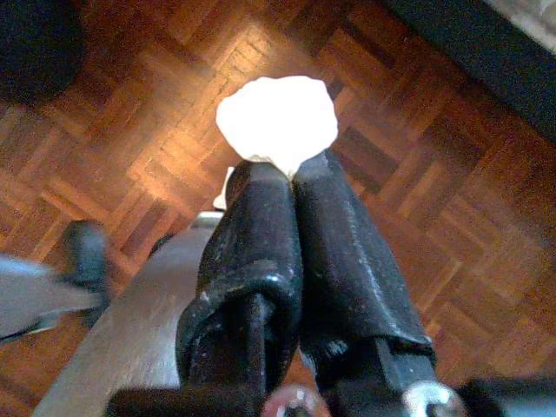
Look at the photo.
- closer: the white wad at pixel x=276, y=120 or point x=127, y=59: the white wad at pixel x=276, y=120
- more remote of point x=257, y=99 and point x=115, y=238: point x=115, y=238
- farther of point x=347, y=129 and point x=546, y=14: point x=347, y=129
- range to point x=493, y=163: 676 mm
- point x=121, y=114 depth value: 629 mm
